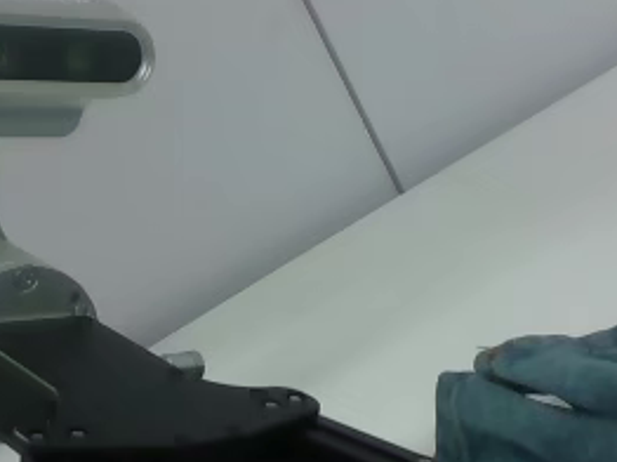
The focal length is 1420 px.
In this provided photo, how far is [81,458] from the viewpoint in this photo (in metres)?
0.34

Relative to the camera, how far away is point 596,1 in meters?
0.92

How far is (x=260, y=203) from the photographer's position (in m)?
0.88

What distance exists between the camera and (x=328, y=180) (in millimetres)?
890

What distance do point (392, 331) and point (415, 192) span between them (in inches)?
7.94

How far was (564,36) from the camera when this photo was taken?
0.92 metres

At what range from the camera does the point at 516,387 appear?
20.67 inches

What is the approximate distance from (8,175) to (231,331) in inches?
6.24

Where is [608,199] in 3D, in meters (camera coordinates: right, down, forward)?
(0.149, -0.015, 0.725)

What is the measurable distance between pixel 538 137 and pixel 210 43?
204mm

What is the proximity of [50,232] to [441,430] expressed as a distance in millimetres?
376

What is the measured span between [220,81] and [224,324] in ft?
0.47

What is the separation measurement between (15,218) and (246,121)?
0.15 meters

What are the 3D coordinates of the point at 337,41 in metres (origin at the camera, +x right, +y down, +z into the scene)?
(0.017, -0.114, 0.871)

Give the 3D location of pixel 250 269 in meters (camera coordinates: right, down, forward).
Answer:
(-0.036, 0.024, 0.886)

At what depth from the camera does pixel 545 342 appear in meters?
0.55

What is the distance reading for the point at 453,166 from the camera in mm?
897

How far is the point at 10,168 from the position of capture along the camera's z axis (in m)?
0.82
